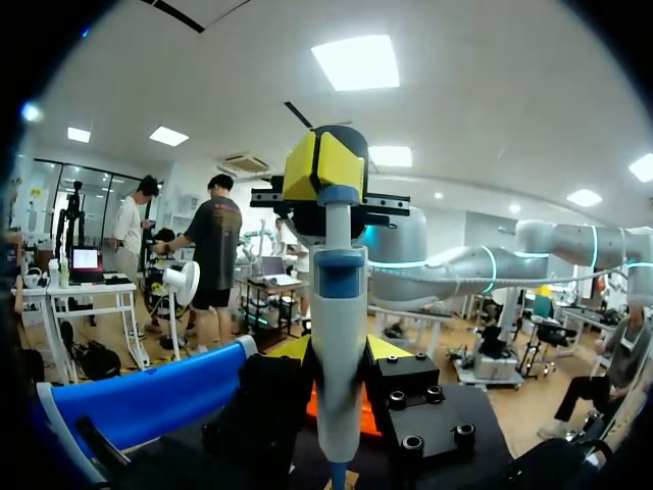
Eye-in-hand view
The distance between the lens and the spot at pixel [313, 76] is 141.7 cm.
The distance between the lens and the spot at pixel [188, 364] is 16.4 cm.
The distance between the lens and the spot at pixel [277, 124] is 229.9 cm.
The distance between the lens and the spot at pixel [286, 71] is 134.9 cm.
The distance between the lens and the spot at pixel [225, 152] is 319.9 cm.
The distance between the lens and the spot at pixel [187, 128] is 215.6 cm.
